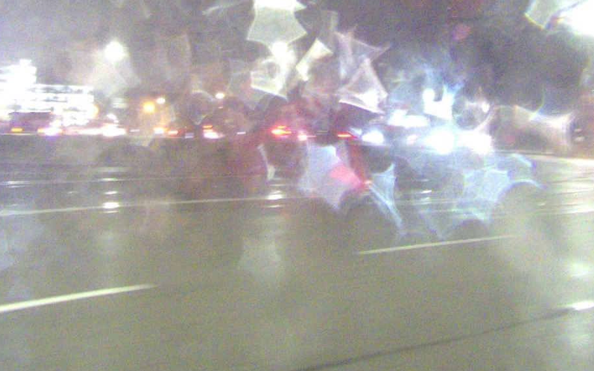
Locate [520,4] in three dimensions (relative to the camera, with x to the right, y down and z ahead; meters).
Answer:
(8.80, -6.97, 26.45)

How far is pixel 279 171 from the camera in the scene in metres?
17.0

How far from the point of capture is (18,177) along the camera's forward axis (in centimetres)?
1218

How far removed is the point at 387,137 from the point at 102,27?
18.7 m

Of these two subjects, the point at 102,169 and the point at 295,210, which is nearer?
the point at 295,210

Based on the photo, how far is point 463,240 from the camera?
8.54 meters

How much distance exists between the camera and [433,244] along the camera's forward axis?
795 cm

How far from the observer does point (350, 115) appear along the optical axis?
28.4m

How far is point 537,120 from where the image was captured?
229 feet

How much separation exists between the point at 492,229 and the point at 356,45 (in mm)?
19976

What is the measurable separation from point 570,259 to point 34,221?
249 inches

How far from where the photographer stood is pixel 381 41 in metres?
27.9

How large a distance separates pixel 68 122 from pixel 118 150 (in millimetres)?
49734

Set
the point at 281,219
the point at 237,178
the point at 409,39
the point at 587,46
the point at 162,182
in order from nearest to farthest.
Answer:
1. the point at 281,219
2. the point at 162,182
3. the point at 237,178
4. the point at 587,46
5. the point at 409,39

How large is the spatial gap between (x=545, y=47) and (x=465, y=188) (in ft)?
46.8

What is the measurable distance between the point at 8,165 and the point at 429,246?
1005cm

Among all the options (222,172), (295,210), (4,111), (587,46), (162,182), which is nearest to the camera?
(295,210)

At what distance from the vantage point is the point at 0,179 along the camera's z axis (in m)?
12.0

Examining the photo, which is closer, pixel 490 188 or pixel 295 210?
pixel 295 210

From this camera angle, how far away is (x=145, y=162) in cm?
1679

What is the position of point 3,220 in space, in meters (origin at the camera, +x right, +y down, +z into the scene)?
(-3.75, 0.44, 7.88)

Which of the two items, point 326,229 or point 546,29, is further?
point 546,29

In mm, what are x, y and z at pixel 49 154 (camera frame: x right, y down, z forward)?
(-6414, -721, 15978)
